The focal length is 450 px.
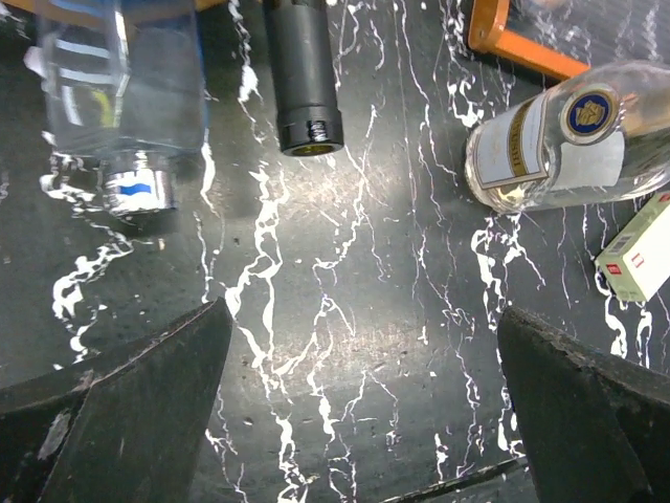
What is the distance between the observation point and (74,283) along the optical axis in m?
0.312

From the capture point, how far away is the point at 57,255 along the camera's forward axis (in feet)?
1.014

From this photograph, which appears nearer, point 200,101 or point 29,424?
point 29,424

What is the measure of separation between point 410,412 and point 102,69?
1.061 ft

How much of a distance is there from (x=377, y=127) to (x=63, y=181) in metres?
0.230

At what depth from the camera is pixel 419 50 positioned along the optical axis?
38.3cm

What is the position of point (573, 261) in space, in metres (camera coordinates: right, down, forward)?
(0.234, 0.010, 0.427)

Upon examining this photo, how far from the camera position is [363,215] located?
14.47 inches

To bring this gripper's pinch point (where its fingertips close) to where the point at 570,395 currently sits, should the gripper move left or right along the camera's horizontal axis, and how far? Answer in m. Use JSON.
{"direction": "right", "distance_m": 0.041}

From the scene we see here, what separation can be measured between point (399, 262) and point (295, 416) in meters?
0.147

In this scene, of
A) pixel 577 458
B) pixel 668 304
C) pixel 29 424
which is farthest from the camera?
pixel 668 304

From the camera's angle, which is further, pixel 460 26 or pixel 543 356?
pixel 460 26

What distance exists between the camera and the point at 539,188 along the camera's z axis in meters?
0.315

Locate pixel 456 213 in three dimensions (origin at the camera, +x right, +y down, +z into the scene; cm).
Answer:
(10.8, -3.3, 39.1)

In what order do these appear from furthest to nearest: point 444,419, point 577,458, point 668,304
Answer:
point 668,304 > point 444,419 > point 577,458

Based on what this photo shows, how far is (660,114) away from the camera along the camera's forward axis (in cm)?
23.9

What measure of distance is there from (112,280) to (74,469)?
0.268 meters

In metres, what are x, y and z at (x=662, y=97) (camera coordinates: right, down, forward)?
(0.182, -0.086, 0.237)

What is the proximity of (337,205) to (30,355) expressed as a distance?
0.232 meters

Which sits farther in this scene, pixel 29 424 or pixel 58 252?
pixel 58 252

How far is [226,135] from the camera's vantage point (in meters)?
0.339

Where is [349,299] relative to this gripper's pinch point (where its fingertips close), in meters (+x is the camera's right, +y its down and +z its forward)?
(0.003, 0.019, 0.215)

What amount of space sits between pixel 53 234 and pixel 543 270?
399 millimetres

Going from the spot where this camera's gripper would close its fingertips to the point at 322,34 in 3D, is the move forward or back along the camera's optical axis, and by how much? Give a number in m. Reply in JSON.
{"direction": "forward", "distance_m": 0.048}

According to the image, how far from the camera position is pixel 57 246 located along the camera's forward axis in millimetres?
309

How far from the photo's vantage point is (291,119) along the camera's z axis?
0.629 ft

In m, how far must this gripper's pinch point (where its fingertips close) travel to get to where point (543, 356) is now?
0.061
